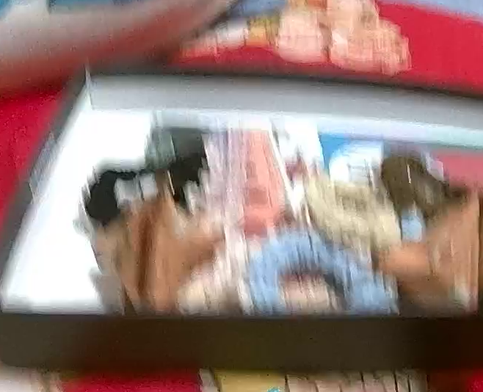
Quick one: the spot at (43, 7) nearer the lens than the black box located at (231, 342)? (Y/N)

N

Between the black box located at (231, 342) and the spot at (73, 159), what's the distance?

About 17.5cm apart.

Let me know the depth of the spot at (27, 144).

Around 34.1cm.

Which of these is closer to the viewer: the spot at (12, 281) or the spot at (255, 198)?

Closer: the spot at (12, 281)

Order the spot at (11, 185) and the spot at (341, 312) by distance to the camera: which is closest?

Going with the spot at (341, 312).

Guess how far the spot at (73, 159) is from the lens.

Its depth is about 31.5cm.

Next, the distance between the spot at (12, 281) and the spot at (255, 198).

13.5cm or so.

